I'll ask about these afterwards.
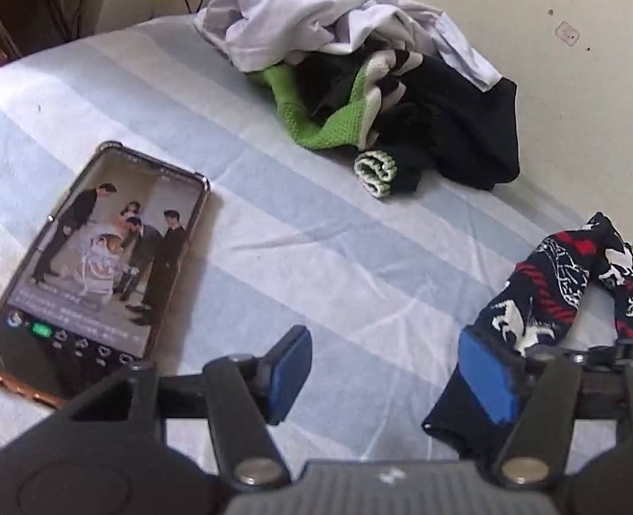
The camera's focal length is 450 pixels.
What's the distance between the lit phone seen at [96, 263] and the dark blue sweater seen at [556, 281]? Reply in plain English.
Roughly 332 mm in a straight line.
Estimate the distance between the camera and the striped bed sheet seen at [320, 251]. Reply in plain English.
Depth: 274 mm.
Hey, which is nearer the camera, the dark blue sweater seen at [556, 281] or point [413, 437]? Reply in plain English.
The closer one is point [413, 437].
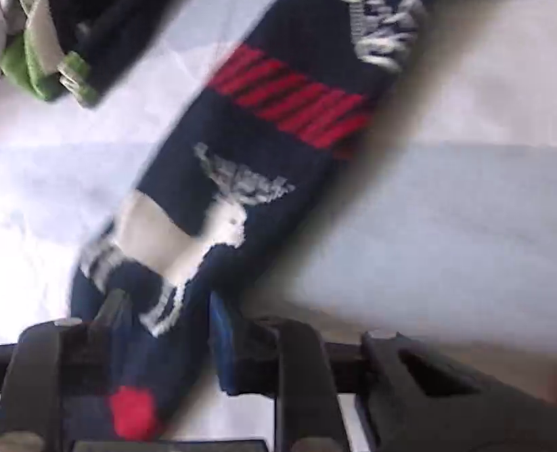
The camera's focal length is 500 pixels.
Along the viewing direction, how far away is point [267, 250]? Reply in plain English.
Depth: 145 mm.
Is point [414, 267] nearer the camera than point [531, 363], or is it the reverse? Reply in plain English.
I'd say point [531, 363].
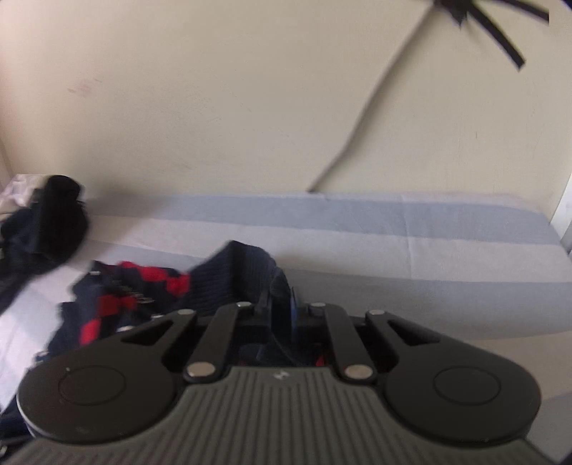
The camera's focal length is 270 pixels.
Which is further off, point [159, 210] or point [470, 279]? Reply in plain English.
That would be point [159, 210].
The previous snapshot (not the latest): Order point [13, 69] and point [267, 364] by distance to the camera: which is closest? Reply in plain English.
The nearer one is point [267, 364].
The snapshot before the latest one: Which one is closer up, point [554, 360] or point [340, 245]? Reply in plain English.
Point [554, 360], I think.
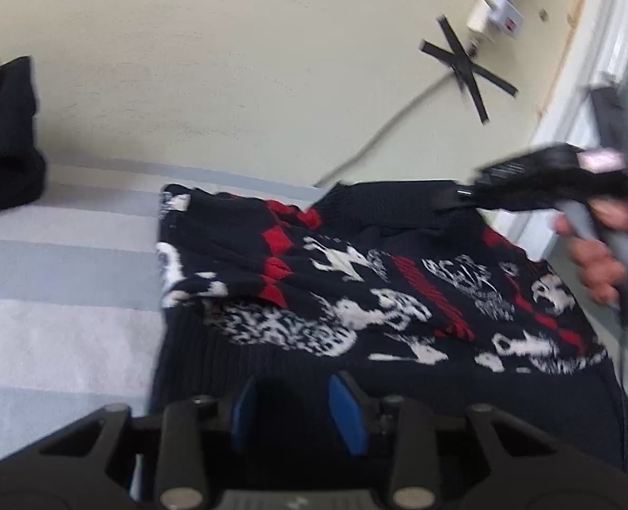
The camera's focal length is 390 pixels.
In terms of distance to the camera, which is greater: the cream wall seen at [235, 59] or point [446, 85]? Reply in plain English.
I'd go with point [446, 85].
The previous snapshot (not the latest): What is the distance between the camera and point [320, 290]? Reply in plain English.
Depth: 192 mm.
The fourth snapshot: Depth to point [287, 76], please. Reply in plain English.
It's roughly 432 mm from the lens.
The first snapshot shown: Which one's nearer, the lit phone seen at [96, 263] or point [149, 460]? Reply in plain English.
The closer one is point [149, 460].
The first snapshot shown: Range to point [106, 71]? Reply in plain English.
Somewhere near 309 mm.
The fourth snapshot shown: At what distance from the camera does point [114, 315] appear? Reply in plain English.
Roughly 177 mm from the viewpoint.
